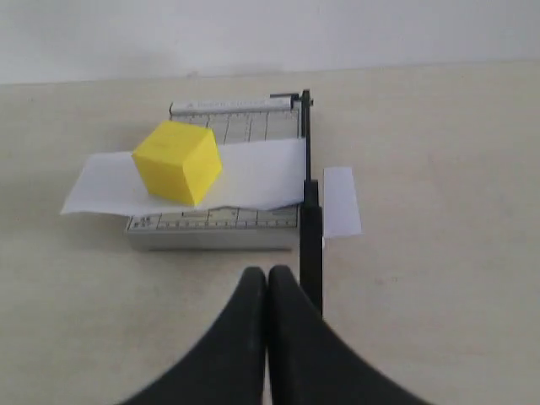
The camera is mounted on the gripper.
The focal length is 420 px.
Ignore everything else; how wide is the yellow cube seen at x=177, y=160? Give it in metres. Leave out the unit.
0.097
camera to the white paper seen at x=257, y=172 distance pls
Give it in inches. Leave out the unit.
18.1
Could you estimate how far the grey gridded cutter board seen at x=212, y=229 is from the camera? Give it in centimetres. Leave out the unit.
41.1
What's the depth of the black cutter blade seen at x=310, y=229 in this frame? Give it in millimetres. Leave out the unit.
357
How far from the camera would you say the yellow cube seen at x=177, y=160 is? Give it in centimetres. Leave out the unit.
40.0
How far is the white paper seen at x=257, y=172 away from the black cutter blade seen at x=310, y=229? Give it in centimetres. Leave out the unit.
12.4
